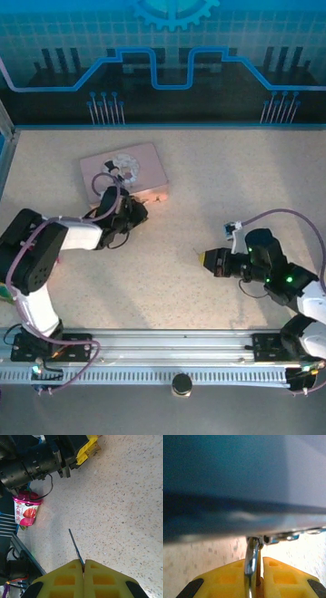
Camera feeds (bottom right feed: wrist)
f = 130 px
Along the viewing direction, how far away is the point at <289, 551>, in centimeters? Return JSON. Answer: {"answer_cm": 15.6}
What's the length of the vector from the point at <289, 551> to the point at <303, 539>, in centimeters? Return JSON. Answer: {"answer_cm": 3.6}
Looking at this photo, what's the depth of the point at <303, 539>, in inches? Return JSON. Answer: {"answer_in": 6.9}
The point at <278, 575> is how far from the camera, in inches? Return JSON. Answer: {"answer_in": 2.7}
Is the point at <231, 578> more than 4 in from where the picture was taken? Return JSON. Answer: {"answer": false}
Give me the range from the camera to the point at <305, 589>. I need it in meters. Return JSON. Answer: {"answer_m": 0.053}
